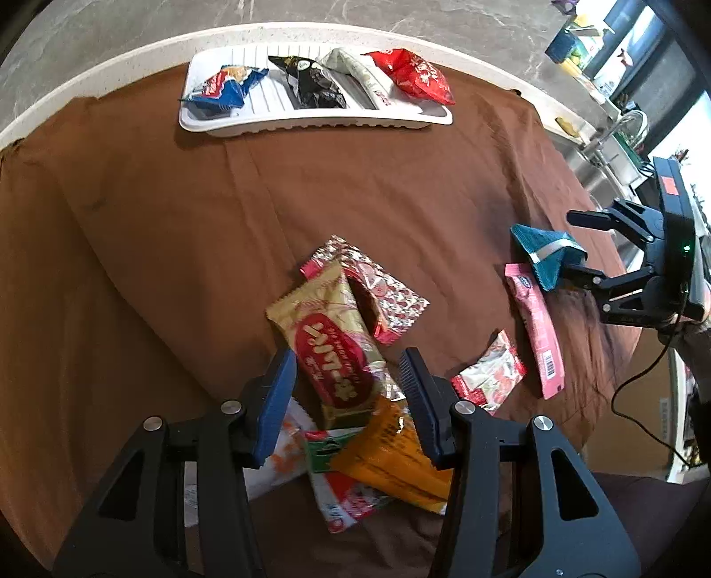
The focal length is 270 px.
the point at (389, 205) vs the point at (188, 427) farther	The point at (389, 205).
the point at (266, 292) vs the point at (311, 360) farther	The point at (266, 292).
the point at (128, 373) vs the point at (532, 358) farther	The point at (532, 358).
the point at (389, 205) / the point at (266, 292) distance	0.127 m.
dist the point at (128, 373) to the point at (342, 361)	0.140 m.
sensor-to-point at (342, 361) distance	0.147 m.
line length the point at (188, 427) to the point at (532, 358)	0.270 m.
